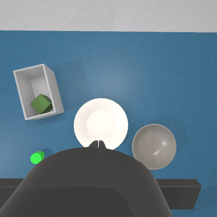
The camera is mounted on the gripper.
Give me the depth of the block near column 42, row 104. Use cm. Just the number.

32.3

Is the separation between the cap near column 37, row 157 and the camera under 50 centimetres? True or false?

True

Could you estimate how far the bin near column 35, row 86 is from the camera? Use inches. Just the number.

14.3

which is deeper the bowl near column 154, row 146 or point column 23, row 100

bowl near column 154, row 146

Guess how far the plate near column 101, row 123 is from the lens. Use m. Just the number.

0.369

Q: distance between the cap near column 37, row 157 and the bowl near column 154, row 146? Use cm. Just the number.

35.9

